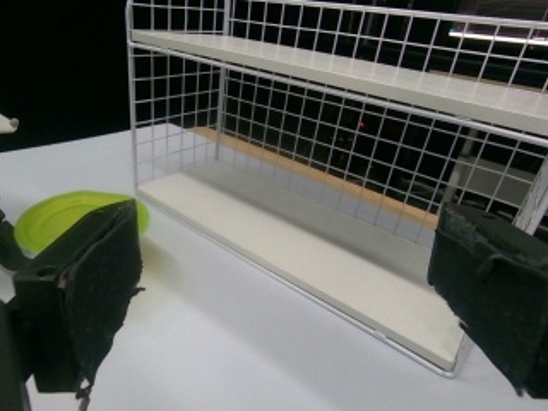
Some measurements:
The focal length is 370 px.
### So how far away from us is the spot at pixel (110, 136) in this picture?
65.8 cm

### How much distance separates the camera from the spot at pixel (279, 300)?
34.6 cm

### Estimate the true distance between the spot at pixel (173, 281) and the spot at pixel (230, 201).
15.4 cm

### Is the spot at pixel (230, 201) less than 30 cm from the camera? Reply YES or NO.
NO

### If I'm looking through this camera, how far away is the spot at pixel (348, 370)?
28.9 cm

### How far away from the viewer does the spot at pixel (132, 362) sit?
26.3 cm

